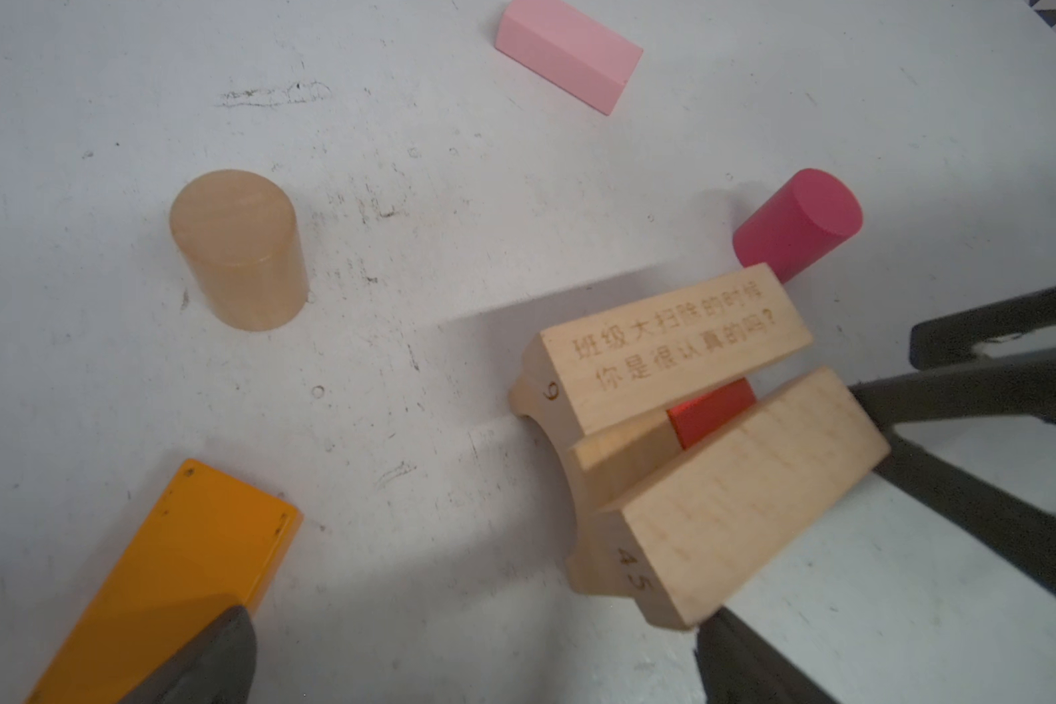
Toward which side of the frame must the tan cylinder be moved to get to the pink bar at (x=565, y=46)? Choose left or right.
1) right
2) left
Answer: 1
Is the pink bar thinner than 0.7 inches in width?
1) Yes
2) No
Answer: 2
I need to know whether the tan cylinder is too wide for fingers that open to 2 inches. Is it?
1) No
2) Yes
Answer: 1
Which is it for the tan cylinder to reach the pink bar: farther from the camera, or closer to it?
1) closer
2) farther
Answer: 2
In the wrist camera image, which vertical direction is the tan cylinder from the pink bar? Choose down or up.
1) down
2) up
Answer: 1
